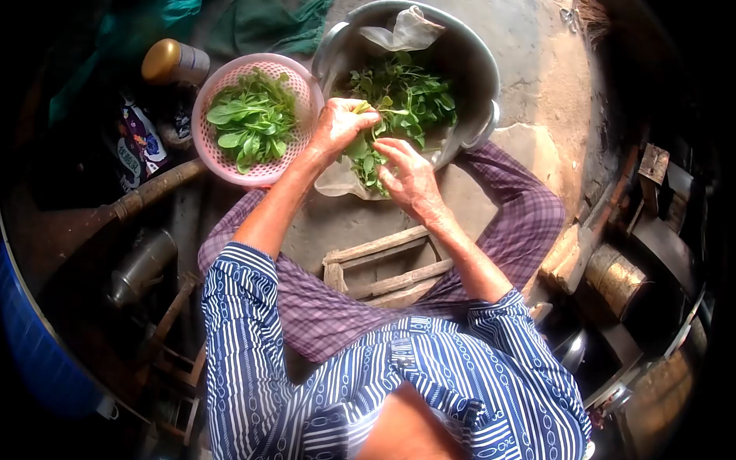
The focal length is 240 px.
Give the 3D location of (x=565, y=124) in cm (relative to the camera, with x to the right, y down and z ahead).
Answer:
(84.4, -45.2, 66.8)

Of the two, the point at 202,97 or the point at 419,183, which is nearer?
the point at 419,183

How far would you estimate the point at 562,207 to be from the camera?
0.309 meters

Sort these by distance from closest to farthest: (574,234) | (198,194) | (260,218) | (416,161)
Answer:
(260,218), (416,161), (198,194), (574,234)

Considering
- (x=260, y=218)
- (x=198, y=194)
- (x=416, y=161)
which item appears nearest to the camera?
(x=260, y=218)

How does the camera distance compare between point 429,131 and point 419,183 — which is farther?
point 429,131

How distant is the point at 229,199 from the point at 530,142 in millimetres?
1102

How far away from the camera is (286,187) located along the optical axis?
0.853ft

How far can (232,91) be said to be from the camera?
1.482 ft

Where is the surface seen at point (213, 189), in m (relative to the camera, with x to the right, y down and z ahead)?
(-0.528, -0.143, 0.685)

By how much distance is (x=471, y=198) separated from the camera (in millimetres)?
766

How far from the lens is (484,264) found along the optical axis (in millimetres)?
308

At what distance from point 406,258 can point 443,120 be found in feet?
1.596

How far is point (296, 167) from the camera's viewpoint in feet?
0.851

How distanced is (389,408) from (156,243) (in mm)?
961

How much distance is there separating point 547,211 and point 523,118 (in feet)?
1.863

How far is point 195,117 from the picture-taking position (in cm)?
40.5

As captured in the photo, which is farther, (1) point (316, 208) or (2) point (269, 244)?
(1) point (316, 208)

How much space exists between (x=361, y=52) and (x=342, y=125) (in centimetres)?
33.1

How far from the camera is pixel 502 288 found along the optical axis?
0.301 metres

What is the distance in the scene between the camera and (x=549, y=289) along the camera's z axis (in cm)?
100.6

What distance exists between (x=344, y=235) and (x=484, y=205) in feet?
1.692

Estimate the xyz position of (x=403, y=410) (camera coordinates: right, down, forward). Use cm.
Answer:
(3.6, 17.0, 17.6)
